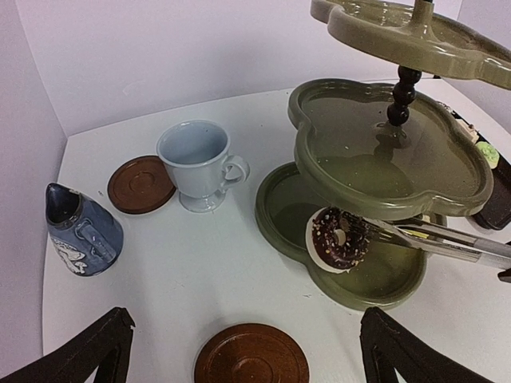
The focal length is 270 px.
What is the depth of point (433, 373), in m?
0.047
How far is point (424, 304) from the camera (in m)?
0.259
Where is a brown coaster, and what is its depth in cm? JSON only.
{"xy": [245, 353], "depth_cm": 23.1}
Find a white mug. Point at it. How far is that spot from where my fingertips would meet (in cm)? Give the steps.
Where the fingertips would meet: at (246, 326), depth ≈ 9.3 cm
White mug: at (192, 149), depth ≈ 34.9 cm
Forward = object depth - fingertip depth = 34.9 - 9.3 = 25.6 cm
Right of the fingertips ≈ -7.1 cm
Down from the fingertips ≈ -10.2 cm
Total distance = √(forward² + right² + down²) = √(25.6² + (-7.1)² + (-10.2)²) = 28.5 cm
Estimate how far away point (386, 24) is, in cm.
19.9
